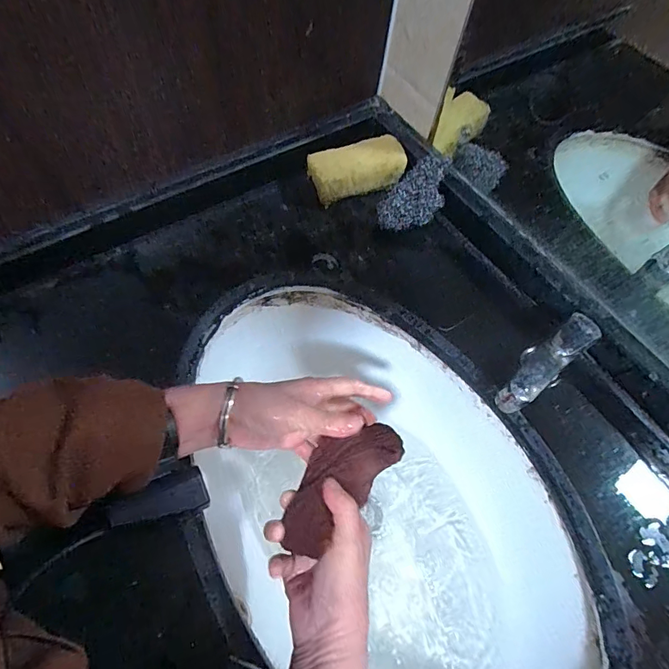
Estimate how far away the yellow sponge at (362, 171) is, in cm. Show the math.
Edges: (311, 181), (405, 152)
Actual size: about 12.6 cm
Size in the image = sqrt((405 - 311)^2 + (181 - 152)^2) = 98 px
Focal length: about 430 px
Distance from the camera = focal length * actual size / size in the image = 430 * 12.6 / 98 = 55.3 cm
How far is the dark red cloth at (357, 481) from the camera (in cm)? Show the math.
Edges: (384, 424), (284, 549)
Actual size: about 13.4 cm
Size in the image = sqrt((384 - 284)^2 + (549 - 424)^2) = 160 px
Distance from the camera = focal length * actual size / size in the image = 430 * 13.4 / 160 = 36.0 cm
